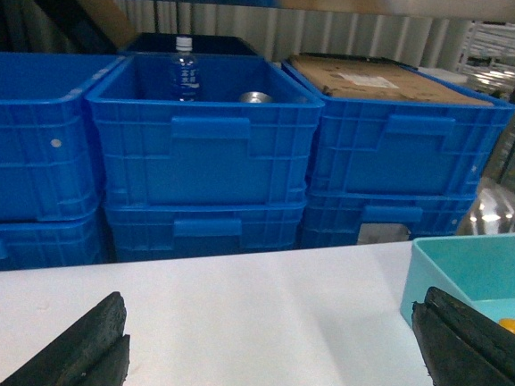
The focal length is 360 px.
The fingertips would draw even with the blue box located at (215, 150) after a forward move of 0.41 m.
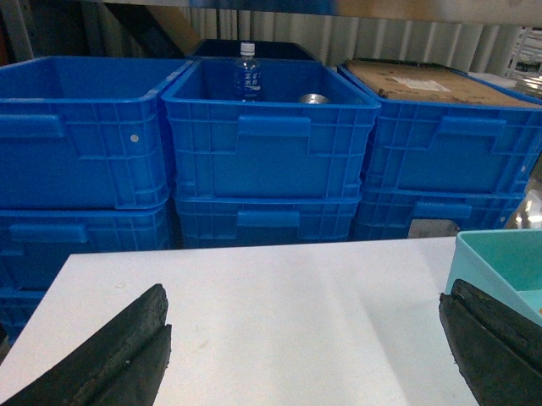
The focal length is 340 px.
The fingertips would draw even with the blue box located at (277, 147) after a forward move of 0.42 m.
